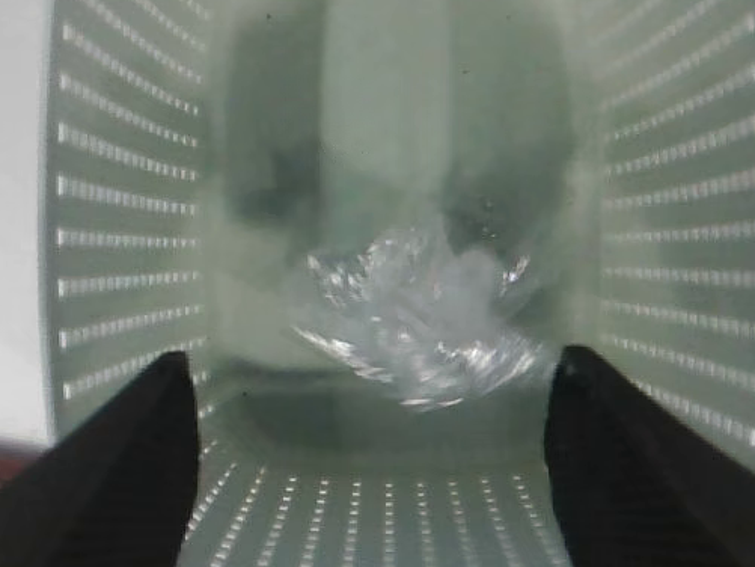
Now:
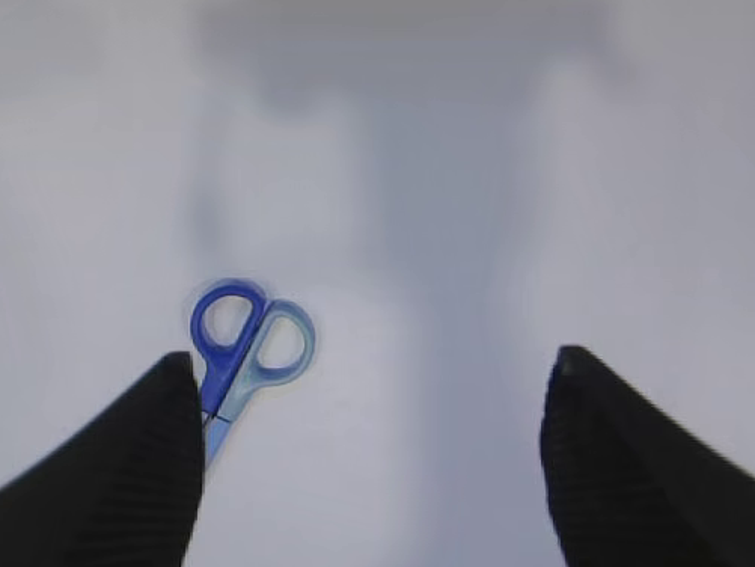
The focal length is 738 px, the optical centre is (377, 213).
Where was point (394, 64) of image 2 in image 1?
out of view
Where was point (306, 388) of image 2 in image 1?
out of view
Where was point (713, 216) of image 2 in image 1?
out of view
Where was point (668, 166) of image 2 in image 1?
out of view
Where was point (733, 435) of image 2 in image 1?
out of view
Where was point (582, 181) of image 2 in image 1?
out of view
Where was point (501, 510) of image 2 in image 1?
out of view
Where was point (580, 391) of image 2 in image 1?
on the gripper
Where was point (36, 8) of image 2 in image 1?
out of view
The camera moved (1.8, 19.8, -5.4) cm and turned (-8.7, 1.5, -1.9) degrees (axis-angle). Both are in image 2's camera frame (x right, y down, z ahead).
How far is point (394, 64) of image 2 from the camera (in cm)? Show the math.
In image 1: out of view, so can't triangulate
Estimated depth: about 31.1 cm
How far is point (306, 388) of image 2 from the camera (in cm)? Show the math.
In image 1: out of view, so can't triangulate
Estimated depth: about 32.1 cm
